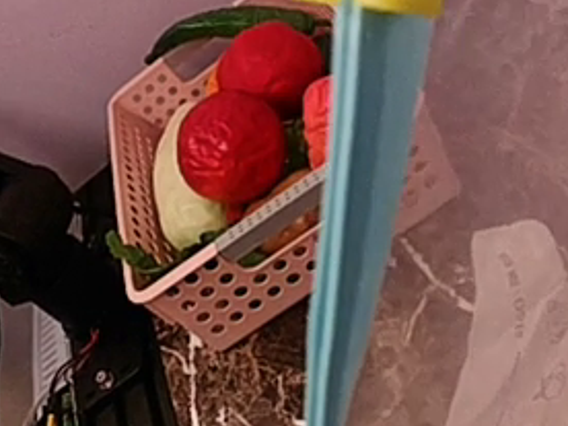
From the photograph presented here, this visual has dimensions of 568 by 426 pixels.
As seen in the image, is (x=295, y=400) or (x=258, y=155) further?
(x=258, y=155)

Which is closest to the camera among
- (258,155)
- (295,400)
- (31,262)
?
(295,400)

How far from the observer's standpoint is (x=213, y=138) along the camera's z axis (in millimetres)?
437

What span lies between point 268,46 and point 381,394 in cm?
25.5

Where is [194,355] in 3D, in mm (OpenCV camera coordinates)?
(-62, 97, 474)

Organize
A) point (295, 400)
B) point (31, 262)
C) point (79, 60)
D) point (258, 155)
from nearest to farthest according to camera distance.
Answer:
point (295, 400) < point (258, 155) < point (31, 262) < point (79, 60)

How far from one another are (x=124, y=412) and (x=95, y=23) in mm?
370

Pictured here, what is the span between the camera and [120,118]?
60.2 cm

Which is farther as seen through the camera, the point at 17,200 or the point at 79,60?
the point at 79,60

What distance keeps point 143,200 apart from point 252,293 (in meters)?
0.141

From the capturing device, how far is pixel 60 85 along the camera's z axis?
0.670 m

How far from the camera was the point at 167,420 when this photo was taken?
44.9cm

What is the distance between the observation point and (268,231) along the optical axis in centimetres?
39.0

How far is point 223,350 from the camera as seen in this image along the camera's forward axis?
18.15 inches

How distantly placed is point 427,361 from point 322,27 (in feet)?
1.068

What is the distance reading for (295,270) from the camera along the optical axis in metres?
0.428

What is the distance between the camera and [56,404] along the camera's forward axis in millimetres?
526

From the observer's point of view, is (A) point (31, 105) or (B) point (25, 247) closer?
(B) point (25, 247)

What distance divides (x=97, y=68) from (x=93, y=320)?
26.5 centimetres

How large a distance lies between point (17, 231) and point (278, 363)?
7.91 inches

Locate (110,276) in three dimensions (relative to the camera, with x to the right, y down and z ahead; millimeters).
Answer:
(-139, 50, 551)

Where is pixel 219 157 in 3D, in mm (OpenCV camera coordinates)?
(-40, -34, 436)

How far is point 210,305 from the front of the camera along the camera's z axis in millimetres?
425
